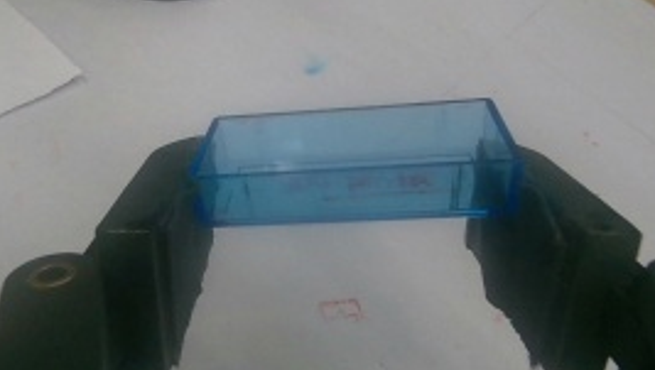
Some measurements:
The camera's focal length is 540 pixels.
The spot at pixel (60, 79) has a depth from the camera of 6.9 in.
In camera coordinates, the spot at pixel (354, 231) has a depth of 7.1 in.
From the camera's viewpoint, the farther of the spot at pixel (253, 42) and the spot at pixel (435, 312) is the spot at pixel (253, 42).
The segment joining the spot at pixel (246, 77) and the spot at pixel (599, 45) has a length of 8.7 in.
